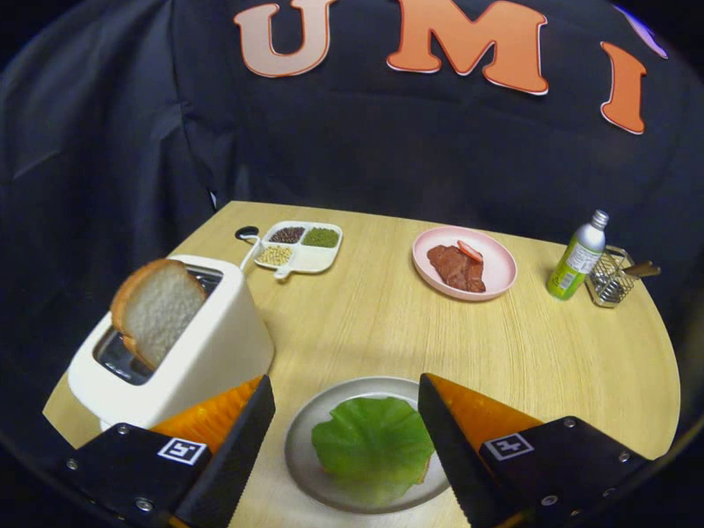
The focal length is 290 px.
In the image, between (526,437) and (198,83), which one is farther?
(198,83)

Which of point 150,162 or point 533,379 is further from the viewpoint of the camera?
point 150,162

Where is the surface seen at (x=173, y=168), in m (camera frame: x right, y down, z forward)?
(-0.582, -0.362, 0.765)

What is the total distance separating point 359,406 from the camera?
10.81 inches

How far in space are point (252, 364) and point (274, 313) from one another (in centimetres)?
14.3

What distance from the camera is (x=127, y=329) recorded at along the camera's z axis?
158 mm

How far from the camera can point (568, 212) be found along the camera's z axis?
0.58 metres

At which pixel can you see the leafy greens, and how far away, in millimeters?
(373,444), 230 millimeters

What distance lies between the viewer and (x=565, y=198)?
561mm

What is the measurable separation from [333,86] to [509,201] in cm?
54.3

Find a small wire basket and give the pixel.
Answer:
[611,278]

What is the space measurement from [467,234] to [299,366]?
445 mm

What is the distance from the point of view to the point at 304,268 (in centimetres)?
48.3

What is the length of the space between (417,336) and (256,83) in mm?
818

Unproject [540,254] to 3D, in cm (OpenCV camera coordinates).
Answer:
(42.5, -2.5, 55.0)

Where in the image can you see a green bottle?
[576, 258]

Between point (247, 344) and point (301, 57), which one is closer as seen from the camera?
point (247, 344)

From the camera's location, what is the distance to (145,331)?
6.77 inches

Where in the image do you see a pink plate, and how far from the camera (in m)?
(501,271), 0.490 m

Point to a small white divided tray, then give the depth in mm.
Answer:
[301,260], 500 mm

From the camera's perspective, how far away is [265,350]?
31.0cm

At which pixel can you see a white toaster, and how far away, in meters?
(198, 358), 0.180 meters

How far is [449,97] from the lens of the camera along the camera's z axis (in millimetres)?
509
